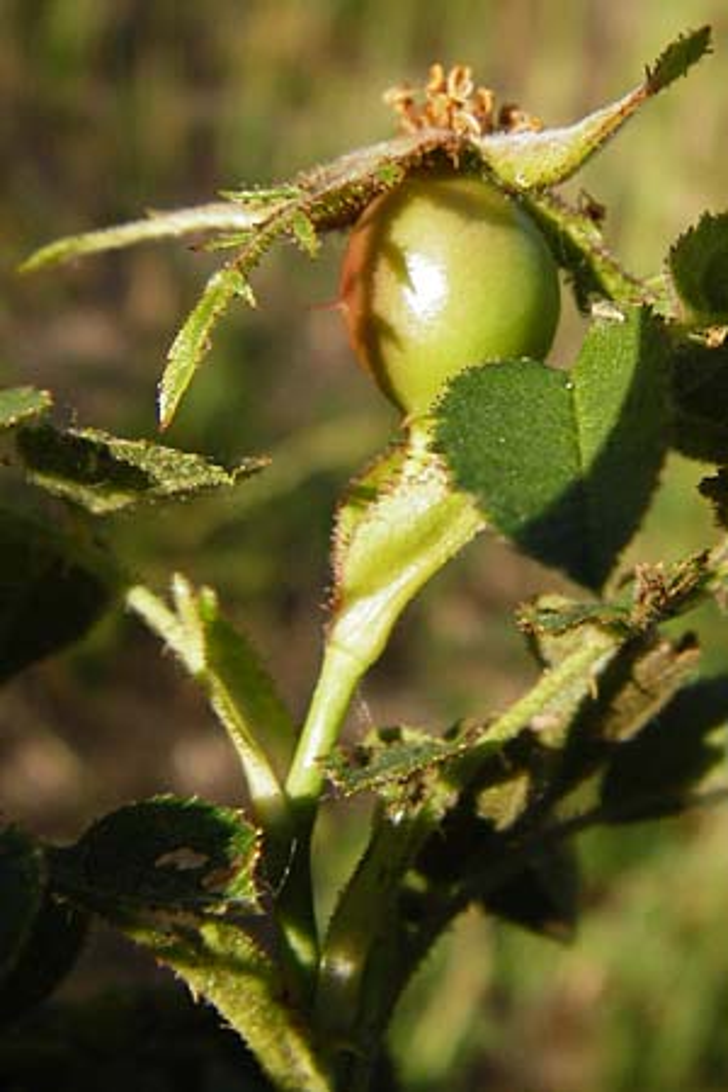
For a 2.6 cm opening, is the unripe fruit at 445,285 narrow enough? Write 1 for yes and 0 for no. 1
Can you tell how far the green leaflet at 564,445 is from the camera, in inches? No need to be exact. Roughly 5 in from the viewpoint.
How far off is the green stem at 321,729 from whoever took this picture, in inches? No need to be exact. 6 in or so.
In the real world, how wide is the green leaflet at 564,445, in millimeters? Something like 13 mm.
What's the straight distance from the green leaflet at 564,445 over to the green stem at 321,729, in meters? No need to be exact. I'd say 0.03 m.
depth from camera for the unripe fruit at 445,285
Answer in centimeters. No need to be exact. 14 cm or so.
